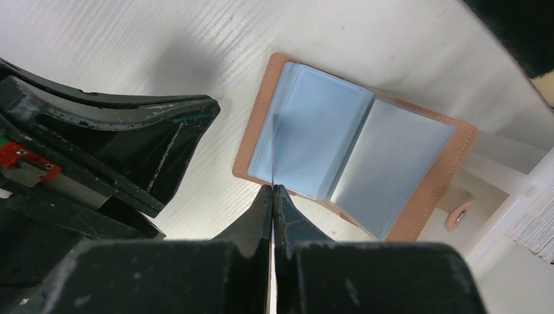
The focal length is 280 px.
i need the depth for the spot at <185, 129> 17.7 centimeters
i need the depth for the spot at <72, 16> 20.5 centimeters
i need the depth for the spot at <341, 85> 20.5 centimeters
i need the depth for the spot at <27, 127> 9.4 centimeters
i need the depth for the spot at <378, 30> 20.5 centimeters
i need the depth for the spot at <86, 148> 12.1 centimeters
